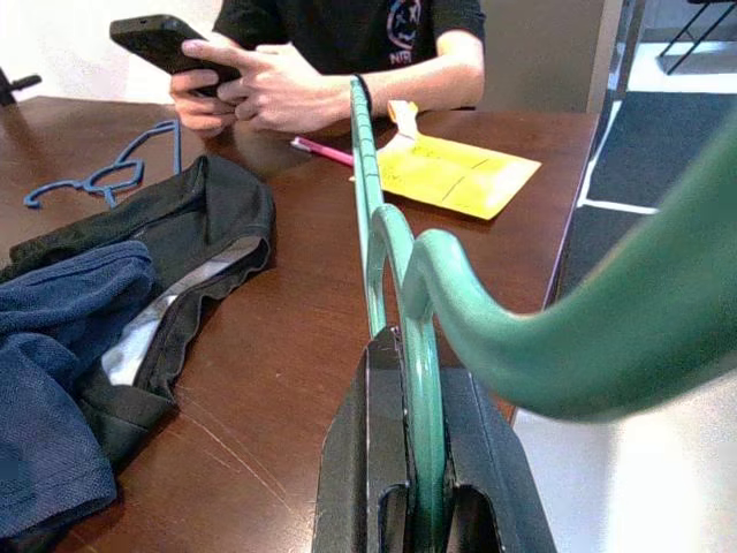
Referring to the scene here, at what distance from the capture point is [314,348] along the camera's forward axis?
0.952 ft

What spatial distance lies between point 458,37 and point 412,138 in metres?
0.263

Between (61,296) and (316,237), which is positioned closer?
(61,296)

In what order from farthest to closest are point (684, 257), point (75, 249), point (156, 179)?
point (156, 179) → point (75, 249) → point (684, 257)

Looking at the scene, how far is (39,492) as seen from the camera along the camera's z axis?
0.660 feet

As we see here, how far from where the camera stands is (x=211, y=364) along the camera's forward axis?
0.945ft

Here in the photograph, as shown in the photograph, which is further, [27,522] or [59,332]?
[59,332]

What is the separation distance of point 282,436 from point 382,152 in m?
0.310

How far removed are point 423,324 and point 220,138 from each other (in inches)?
23.79

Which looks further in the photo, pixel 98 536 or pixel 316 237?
pixel 316 237

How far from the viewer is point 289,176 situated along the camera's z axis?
19.41 inches

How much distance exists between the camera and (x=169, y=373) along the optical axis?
0.281m

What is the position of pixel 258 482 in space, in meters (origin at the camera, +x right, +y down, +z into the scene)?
(-0.053, 0.103, 0.224)

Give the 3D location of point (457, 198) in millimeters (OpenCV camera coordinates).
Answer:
(74, -58, 396)

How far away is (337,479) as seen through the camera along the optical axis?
0.218 feet

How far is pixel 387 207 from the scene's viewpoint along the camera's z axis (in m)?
0.095

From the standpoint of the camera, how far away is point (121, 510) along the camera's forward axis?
8.59 inches

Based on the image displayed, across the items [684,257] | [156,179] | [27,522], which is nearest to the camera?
[684,257]

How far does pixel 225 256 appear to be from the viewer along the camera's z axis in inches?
14.08

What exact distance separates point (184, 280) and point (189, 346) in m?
0.062

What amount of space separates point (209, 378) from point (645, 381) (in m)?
0.270

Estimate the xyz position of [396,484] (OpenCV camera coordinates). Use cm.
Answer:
(0.4, 2.9, 6.3)

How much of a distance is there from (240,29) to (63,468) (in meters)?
0.771
